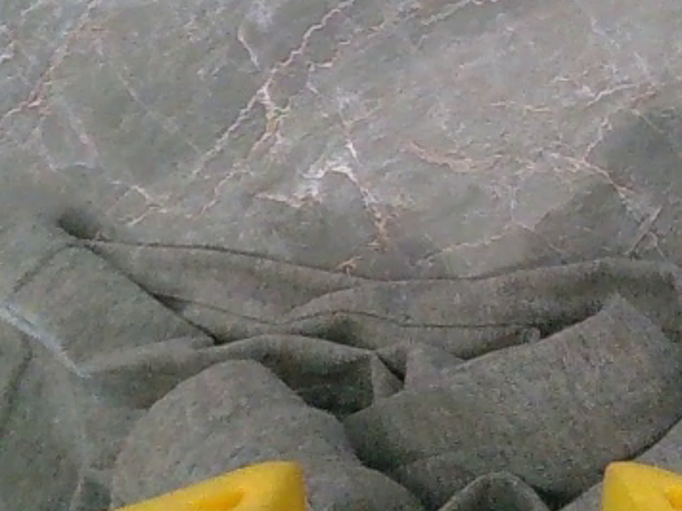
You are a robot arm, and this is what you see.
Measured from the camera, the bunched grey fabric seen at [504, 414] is 7.4 inches away.
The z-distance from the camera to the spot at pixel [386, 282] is 8.8 inches.
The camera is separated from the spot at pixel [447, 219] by 8.4 inches.
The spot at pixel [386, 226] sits 8.7 inches from the camera.
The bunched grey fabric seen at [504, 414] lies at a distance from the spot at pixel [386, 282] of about 2.2 inches.
